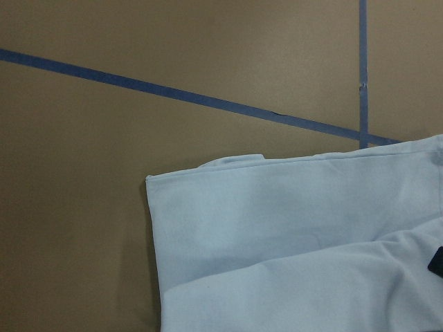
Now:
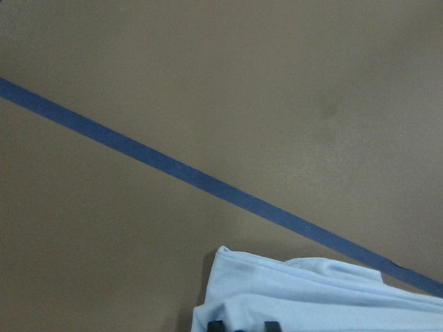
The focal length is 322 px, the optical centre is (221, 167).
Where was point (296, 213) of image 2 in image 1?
[197, 91]
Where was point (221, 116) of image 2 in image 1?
[131, 38]
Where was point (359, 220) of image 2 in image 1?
[243, 88]
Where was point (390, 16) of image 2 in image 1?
out of view
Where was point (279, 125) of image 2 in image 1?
[173, 36]
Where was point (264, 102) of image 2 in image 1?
[160, 22]
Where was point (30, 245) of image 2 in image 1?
[23, 137]
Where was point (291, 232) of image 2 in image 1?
[195, 103]
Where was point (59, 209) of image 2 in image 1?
[35, 114]
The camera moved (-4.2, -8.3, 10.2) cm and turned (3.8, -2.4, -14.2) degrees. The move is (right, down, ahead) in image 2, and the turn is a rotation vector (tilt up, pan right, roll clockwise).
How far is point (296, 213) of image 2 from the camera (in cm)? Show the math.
Match in image 1: (197, 91)
Lens distortion: small
Corrected for the turn = (197, 91) rotated by (-3.8, 2.4, 14.2) degrees = (227, 111)
Shift in y = 111 - 213 = -102 px
Pixels from centre = 111 - 167 = -56 px
Depth = (focal length * move down - pixels from centre * move ahead) / shift = (322 * (-8.3) - (-56) * 10.2) / (-102) = (-2672.6 - (-571.2)) / (-102) = -2101.4 / (-102) = 20.6 cm
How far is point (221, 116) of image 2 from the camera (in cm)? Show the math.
Match in image 1: (131, 38)
Lens distortion: small
Corrected for the turn = (131, 38) rotated by (-3.8, 2.4, 14.2) degrees = (178, 47)
Shift in y = 47 - 116 = -69 px
Pixels from centre = 47 - 167 = -120 px
Depth = (focal length * move down - pixels from centre * move ahead) / shift = (322 * (-8.3) - (-120) * 10.2) / (-69) = (-2672.6 - (-1224)) / (-69) = -1448.6 / (-69) = 21.0 cm
